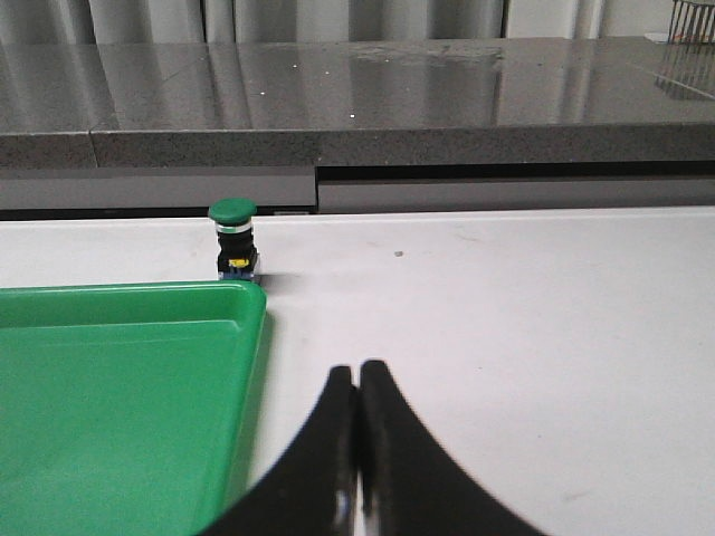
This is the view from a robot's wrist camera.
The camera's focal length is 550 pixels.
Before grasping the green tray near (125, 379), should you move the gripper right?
Nope
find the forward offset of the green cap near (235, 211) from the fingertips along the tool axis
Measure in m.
0.318 m or so.
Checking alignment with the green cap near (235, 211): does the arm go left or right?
Left, as far as I can tell.
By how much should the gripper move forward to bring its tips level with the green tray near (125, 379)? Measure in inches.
Around 8.7 in forward.
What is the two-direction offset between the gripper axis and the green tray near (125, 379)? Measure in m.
Shift 0.158 m left and 0.138 m down.
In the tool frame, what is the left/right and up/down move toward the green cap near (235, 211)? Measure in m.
Go 0.099 m left and 0.049 m down.
